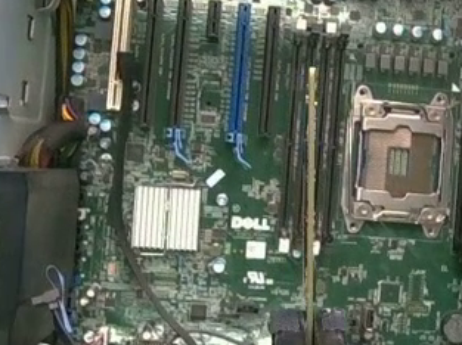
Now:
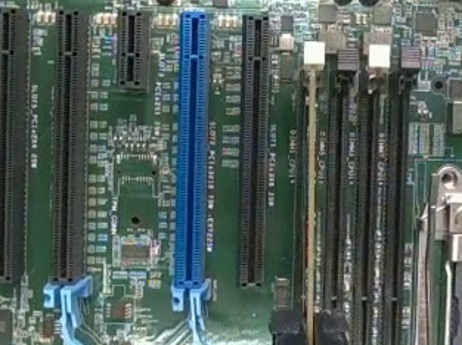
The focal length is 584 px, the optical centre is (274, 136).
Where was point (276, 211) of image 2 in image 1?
[279, 102]
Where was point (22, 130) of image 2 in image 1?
[157, 54]
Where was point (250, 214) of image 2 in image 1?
[266, 101]
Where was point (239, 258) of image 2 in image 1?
[260, 123]
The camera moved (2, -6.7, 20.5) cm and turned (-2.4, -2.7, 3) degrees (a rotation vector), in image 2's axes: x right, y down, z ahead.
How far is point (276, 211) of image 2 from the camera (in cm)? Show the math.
In image 1: (279, 102)
Lens distortion: small
With the camera's turn undone = (279, 102) rotated by (2.4, 2.7, -3) degrees = (304, 76)
Disparity in y = 76 - 211 = -135 px
Pixels from centre = 76 - 136 = -60 px
Depth = (focal length · move down - pixels from centre · move ahead) / disparity = (584 · (-6.7) - (-60) · 20.5) / (-135) = (-3912.8 - (-1230)) / (-135) = -2682.8 / (-135) = 19.9 cm
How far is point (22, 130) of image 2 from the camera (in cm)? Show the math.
In image 1: (157, 54)
Lens distortion: small
With the camera's turn undone = (157, 54) rotated by (2.4, 2.7, -3) degrees = (180, 35)
Disparity in x = 180 - 22 = 158 px
Pixels from centre = 180 - 274 = -94 px
Depth = (focal length · move right - pixels from centre · move ahead) / disparity = (584 · 2 - (-94) · 20.5) / 158 = (1168 - (-1927)) / 158 = 3095 / 158 = 19.6 cm
